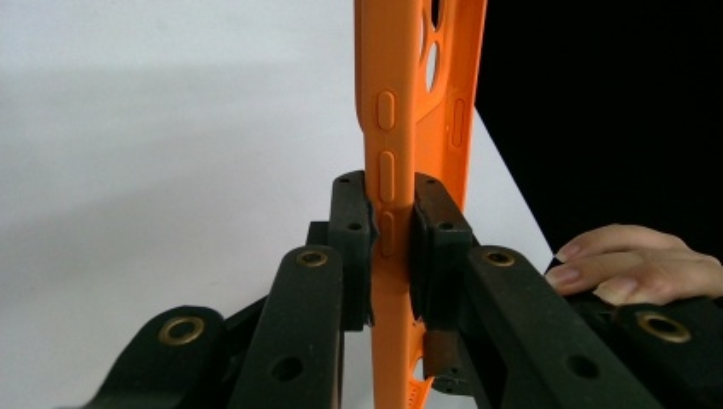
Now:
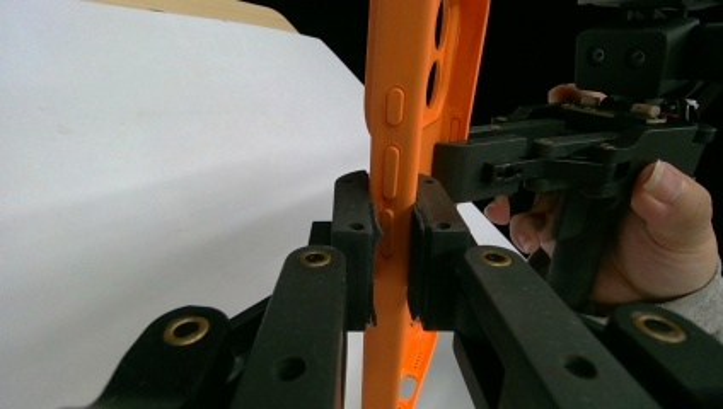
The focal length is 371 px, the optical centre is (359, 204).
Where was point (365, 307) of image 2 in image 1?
on the gripper
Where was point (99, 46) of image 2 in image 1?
out of view
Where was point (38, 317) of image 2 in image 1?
[145, 215]
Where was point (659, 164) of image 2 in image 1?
out of view
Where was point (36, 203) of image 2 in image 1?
[141, 100]
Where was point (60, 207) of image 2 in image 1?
[160, 108]
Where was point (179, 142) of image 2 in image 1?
[264, 57]
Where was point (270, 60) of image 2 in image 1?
out of view
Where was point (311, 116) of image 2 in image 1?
hidden
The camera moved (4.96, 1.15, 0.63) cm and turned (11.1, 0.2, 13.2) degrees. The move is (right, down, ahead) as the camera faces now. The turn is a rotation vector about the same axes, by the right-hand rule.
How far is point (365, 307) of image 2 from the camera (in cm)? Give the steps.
In image 1: it moves with the camera, so can't triangulate
Depth by eye ≈ 8.1 cm
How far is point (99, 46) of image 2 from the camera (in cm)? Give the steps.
In image 1: out of view, so can't triangulate
Depth by eye ≈ 29.6 cm
